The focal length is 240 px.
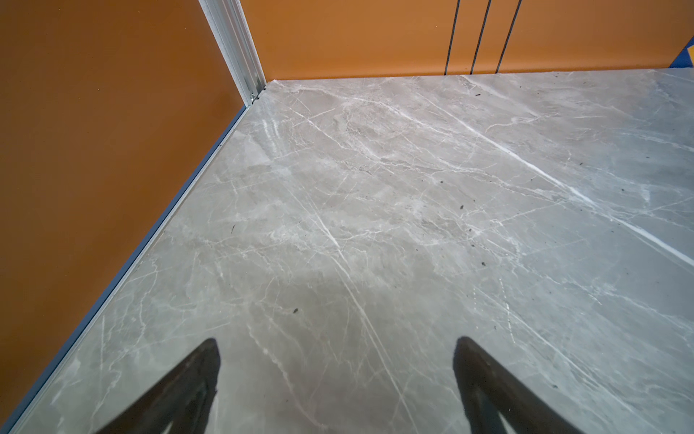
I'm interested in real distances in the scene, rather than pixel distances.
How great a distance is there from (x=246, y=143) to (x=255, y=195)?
0.325ft

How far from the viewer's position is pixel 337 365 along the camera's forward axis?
6.33 inches

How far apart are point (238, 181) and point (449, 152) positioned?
240 mm

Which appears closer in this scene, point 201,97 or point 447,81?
point 447,81

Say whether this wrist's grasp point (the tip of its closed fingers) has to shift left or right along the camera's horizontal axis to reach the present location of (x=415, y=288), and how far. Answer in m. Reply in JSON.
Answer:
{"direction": "right", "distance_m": 0.057}

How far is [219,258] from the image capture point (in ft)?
0.733

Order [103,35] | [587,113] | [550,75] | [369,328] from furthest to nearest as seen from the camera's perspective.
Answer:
1. [550,75]
2. [587,113]
3. [103,35]
4. [369,328]

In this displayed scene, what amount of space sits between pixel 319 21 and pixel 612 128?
39.1cm

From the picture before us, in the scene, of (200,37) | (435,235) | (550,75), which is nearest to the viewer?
(435,235)

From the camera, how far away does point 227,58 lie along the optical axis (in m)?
0.414

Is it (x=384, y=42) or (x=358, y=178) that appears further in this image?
(x=384, y=42)

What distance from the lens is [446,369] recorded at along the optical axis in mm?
152

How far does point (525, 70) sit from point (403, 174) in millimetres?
284

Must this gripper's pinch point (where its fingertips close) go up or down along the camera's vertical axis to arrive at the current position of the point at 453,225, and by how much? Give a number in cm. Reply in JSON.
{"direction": "up", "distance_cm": 4.1}

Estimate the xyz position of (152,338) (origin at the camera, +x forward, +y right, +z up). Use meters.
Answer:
(0.188, -0.146, -0.091)

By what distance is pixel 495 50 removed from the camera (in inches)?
14.01

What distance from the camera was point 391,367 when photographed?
0.156 meters

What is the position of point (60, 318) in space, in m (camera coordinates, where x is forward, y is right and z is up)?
(0.230, -0.267, -0.093)

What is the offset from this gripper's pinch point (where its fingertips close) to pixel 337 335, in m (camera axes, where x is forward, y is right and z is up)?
(0.078, -0.002, -0.030)

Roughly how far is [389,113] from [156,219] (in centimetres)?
32.9

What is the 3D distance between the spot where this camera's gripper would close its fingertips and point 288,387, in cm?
9.0

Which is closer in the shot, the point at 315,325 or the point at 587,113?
the point at 315,325

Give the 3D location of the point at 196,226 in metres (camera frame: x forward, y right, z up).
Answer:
(0.251, -0.150, -0.012)

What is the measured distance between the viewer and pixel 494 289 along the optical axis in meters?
0.175

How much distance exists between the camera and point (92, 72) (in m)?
0.240

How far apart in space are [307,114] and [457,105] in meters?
0.201

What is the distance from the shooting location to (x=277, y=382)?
16.0 centimetres
